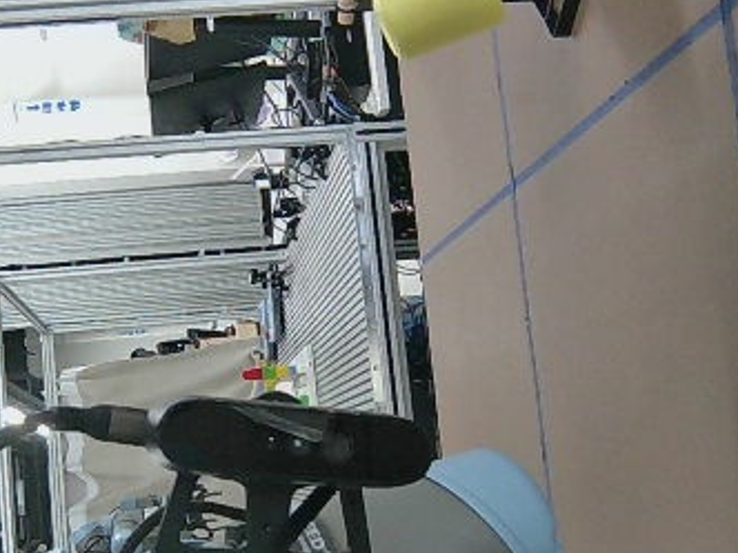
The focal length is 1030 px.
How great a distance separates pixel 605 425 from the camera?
866 millimetres

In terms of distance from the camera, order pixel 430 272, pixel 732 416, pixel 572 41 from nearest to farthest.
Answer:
pixel 732 416, pixel 572 41, pixel 430 272

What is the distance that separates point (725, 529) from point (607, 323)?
20.8cm

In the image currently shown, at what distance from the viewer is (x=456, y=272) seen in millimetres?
1263

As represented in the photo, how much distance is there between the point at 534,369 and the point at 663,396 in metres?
0.266

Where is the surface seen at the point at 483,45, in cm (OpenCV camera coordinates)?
(11.6, -23.8, 110.5)

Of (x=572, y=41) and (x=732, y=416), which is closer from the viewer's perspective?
(x=732, y=416)

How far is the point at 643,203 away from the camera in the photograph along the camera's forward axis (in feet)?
2.542

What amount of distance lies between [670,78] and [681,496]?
28.8 cm

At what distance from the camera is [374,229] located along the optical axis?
7.017 ft

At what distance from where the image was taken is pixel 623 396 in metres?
0.828

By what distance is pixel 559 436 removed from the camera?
96.9 centimetres

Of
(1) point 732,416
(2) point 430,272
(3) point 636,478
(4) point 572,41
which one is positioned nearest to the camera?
(1) point 732,416

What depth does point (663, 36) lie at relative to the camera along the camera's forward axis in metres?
0.730

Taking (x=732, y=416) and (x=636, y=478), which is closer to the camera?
(x=732, y=416)

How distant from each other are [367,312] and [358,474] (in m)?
1.776

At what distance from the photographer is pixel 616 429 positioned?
33.32 inches

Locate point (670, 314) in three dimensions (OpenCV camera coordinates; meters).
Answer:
(0.209, 0.028, 0.747)

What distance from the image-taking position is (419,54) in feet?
2.739

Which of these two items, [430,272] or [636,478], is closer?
[636,478]

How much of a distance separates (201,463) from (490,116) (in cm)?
84.6

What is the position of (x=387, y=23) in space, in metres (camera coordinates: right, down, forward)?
(0.013, -0.195, 0.821)

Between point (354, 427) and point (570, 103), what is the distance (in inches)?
24.87
